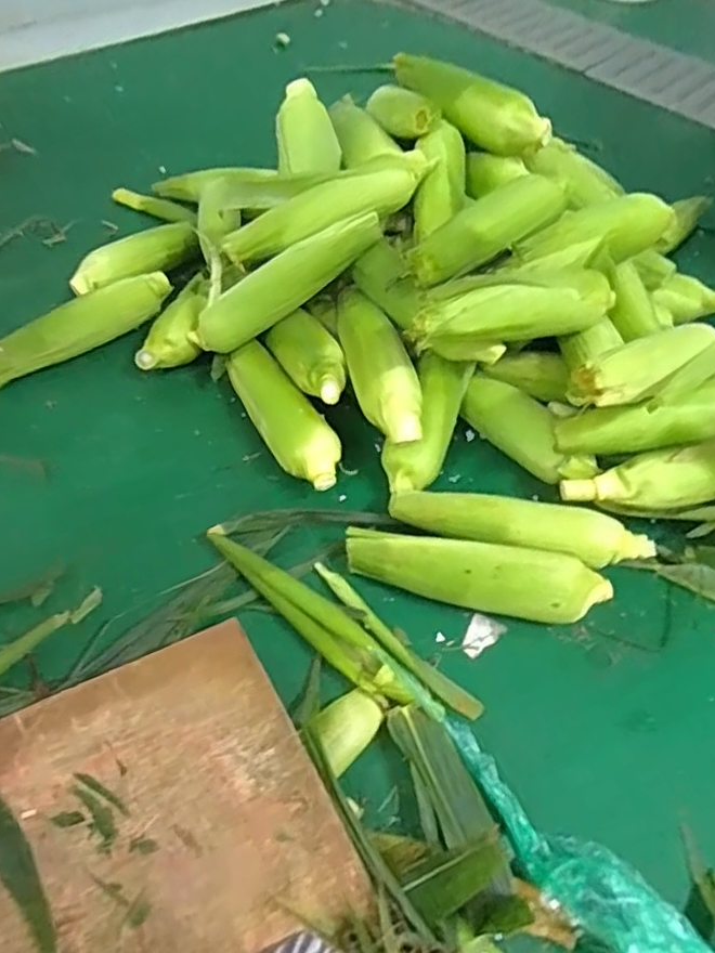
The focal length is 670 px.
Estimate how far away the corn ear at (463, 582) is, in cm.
58.7
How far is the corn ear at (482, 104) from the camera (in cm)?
74.5
